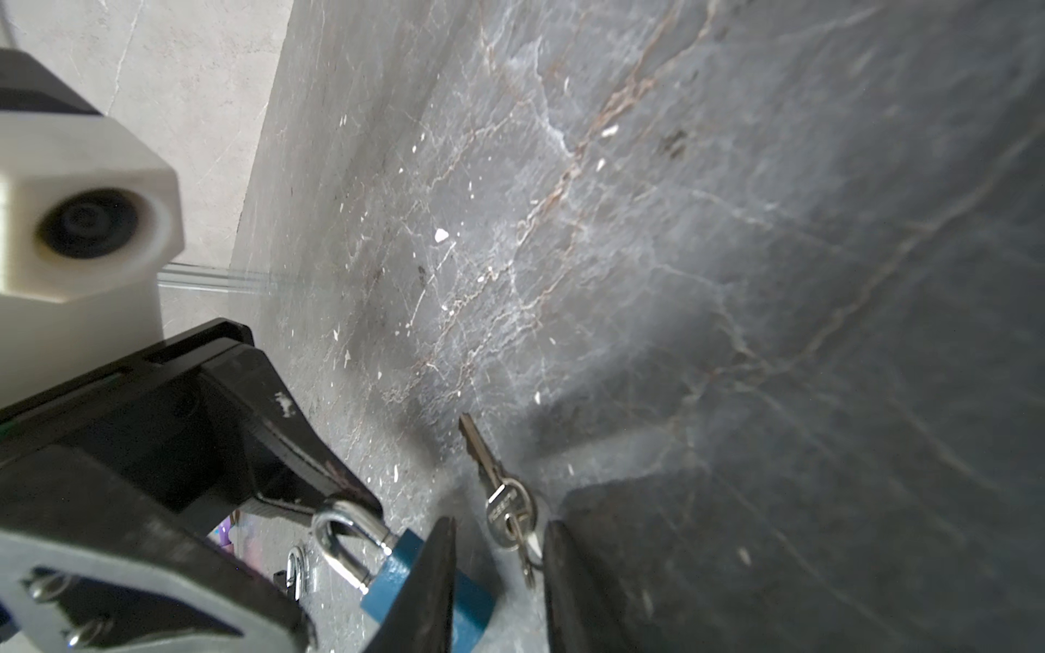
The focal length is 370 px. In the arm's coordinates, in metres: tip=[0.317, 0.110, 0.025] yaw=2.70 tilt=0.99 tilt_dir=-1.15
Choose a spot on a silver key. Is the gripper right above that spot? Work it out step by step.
Silver key: at (497, 486)
Spot straight below the gripper: (533, 520)
Offset right in the picture ≈ -0.016 m
Offset up in the picture ≈ 0.006 m
Picture right, in the arm's axes = (cos(yaw), sin(yaw)) = (cos(2.70), sin(2.70)) = (-0.904, 0.427)
Picture up, in the arm's axes = (-sin(yaw), cos(yaw)) = (-0.427, -0.904)
Move = offset right · picture right + offset up · picture up = -0.016 · (-0.904, 0.427) + 0.006 · (-0.427, -0.904) = (0.012, -0.012) m
Target = tip + move = (0.317, 0.110) + (0.012, -0.012) = (0.329, 0.098) m
Distance to move = √(0.012² + (-0.012)²) = 0.017 m
Lined up (within 0.02 m)? 0.017 < 0.02, so yes
